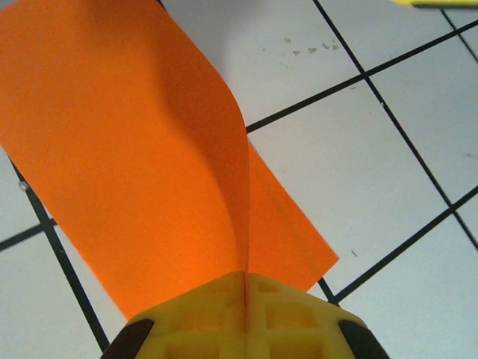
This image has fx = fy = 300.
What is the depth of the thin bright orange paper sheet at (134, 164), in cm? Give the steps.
Actual size: about 10.7 cm
Edge pixels: (57, 221), (231, 94)
Size in the image = sqrt((231 - 57)^2 + (221 - 94)^2) = 215 px
Depth = focal length * actual size / size in the image = 300 * 10.7 / 215 = 14.9 cm
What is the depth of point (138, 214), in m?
0.138
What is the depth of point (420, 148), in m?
0.187
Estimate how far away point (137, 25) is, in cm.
16.1
